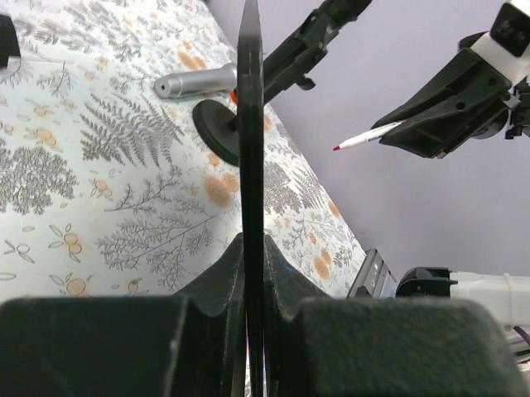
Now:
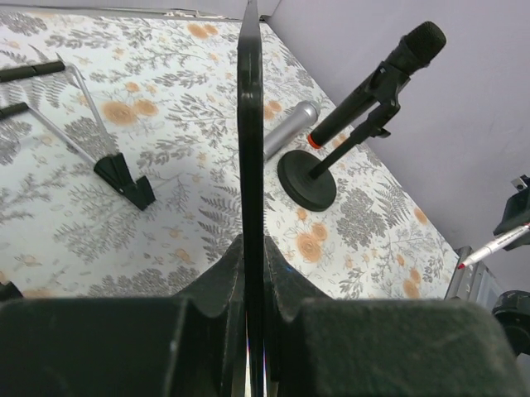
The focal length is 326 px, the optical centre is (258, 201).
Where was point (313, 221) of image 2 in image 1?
[225, 171]
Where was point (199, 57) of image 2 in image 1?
out of view
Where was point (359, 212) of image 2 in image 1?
[276, 183]
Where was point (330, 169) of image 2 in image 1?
hidden
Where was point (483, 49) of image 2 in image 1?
[397, 56]
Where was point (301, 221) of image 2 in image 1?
[211, 165]
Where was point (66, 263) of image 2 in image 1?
out of view
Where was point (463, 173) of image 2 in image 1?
[374, 172]
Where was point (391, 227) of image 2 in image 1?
[306, 207]
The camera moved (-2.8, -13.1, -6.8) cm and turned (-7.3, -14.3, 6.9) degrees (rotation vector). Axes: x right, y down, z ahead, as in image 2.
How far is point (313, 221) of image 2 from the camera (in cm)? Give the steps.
Same point in image 1: (225, 171)
Lens distortion: small
Corrected for the turn = (225, 171) rotated by (7.3, 14.3, -6.9) degrees = (301, 127)
Parallax in y = 127 - 221 = -94 px
Pixels from centre = 127 - 201 = -74 px
Depth = (focal length × move down - pixels from centre × move ahead) / parallax = (326 × (-13.1) - (-74) × (-6.8)) / (-94) = (-4270.6 - 503.2) / (-94) = -4773.8 / (-94) = 50.8 cm
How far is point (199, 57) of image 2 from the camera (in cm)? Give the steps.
Same point in image 1: out of view, so can't triangulate
Depth by eye ≈ 57.2 cm
